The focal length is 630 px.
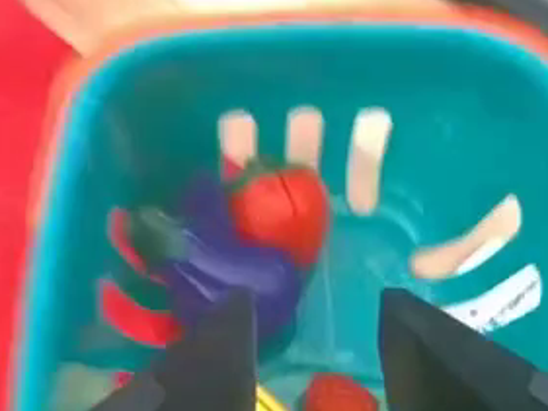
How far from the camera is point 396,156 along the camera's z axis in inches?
10.15

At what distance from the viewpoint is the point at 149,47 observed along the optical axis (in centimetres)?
20.6

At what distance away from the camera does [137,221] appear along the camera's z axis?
0.744ft

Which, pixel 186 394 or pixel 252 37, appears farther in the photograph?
pixel 252 37

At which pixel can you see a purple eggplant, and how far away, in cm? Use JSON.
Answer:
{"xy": [221, 263], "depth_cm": 23.1}

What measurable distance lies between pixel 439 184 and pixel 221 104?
3.64 inches

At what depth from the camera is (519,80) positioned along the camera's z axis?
204 millimetres

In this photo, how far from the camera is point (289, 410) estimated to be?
0.785 feet

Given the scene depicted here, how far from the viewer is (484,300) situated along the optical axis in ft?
0.776

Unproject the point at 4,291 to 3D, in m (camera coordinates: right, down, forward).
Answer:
(-0.111, 0.035, 0.256)

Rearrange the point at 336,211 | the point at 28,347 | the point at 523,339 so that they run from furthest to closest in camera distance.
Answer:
the point at 336,211 → the point at 523,339 → the point at 28,347

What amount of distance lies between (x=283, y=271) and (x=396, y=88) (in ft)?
0.258

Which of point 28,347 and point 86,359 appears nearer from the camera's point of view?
point 28,347

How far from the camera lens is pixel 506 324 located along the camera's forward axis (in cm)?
22.3

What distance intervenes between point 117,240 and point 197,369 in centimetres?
14.9

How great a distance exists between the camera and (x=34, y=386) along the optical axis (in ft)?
0.489

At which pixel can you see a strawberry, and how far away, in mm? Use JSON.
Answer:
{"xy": [281, 209], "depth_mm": 234}

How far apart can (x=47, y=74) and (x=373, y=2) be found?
0.170 metres

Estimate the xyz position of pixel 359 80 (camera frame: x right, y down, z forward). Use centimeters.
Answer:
(3.1, -4.6, 23.3)

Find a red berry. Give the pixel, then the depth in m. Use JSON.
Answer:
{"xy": [338, 400], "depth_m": 0.227}
